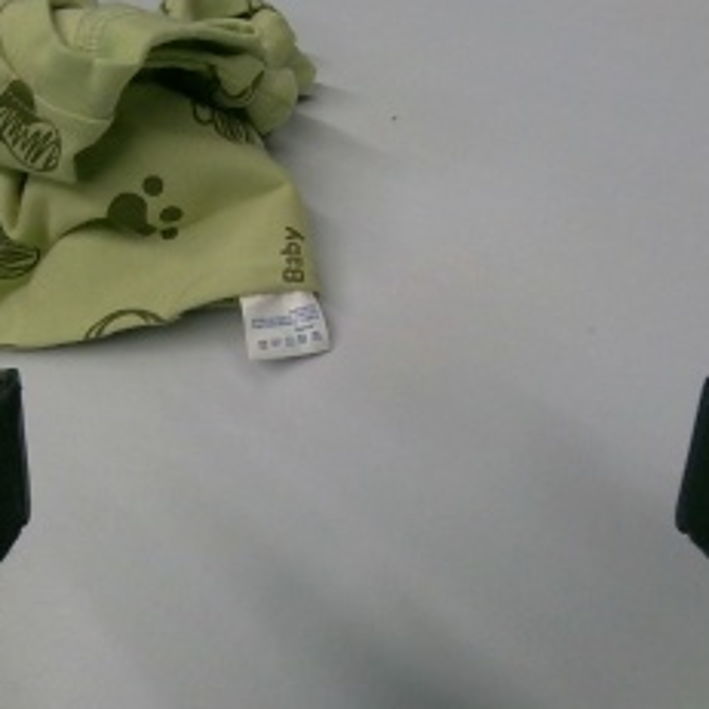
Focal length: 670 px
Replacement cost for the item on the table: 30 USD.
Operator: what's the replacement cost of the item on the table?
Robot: The replacement cost is 30 USD.
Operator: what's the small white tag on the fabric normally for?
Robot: Showing care instructions
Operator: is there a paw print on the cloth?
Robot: Yes, there's a dark paw print on it.
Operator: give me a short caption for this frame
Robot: Crumpled green baby garment on a pale surface
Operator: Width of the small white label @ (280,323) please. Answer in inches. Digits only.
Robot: 1.0
